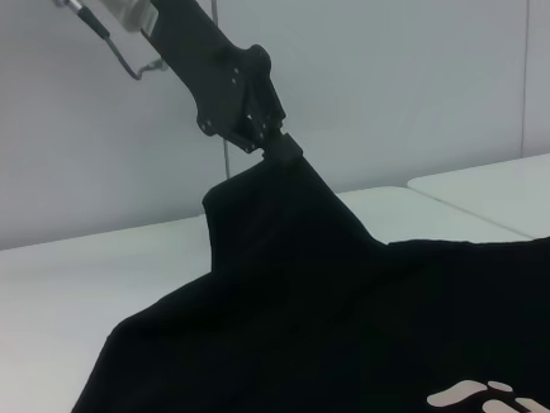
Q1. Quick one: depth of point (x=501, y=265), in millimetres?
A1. 605

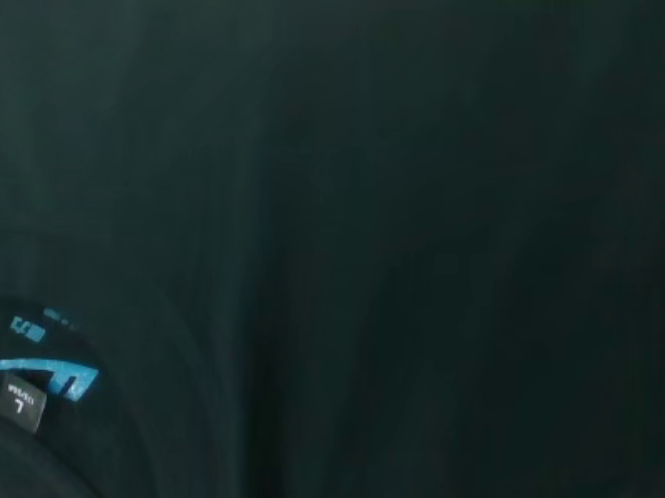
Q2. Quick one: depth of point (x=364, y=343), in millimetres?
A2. 249

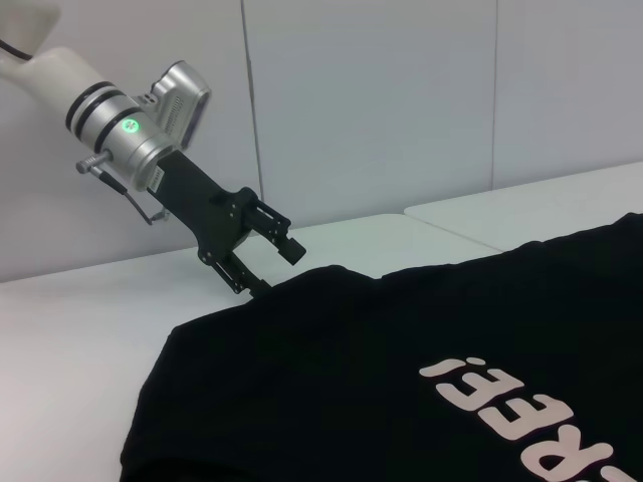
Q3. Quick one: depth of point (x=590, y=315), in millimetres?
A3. 512

